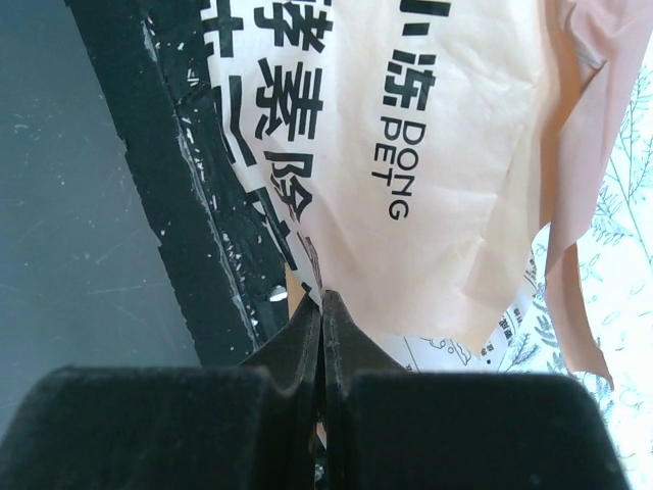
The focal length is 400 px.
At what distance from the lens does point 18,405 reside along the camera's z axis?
395mm

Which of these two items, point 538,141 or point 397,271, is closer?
point 538,141

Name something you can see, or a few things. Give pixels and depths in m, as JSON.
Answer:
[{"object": "paper", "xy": [352, 260], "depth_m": 0.143}]

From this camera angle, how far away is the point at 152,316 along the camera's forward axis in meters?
0.339

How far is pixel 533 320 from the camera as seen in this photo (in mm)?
267

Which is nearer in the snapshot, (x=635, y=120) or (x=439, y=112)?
(x=439, y=112)

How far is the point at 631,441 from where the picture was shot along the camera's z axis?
0.264m

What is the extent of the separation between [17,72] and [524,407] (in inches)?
17.50

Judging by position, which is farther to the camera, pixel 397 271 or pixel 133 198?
pixel 133 198

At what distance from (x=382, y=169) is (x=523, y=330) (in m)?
0.198

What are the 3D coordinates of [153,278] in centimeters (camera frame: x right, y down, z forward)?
(-14.5, 2.4, 33.3)

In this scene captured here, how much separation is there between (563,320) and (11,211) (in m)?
0.434

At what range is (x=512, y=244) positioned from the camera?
0.137m

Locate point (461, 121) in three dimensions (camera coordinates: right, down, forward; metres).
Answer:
(0.040, -0.038, 0.120)

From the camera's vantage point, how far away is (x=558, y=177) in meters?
0.111

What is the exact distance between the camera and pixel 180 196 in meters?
0.316

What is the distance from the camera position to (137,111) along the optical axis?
315 millimetres

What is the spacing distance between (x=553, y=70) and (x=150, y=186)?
29.6 cm
